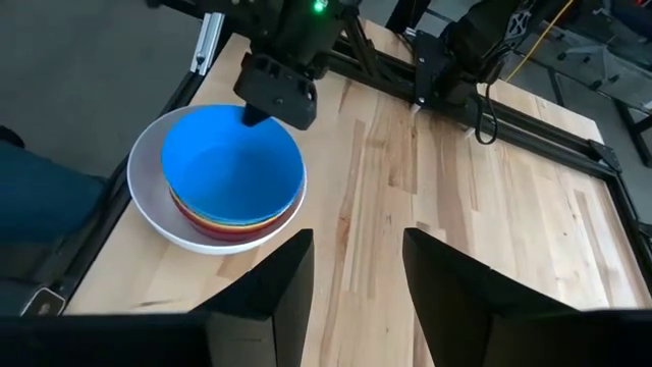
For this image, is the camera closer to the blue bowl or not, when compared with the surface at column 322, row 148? yes
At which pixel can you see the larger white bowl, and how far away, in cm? column 153, row 220, 27 cm
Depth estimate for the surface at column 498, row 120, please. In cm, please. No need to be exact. around 60 cm
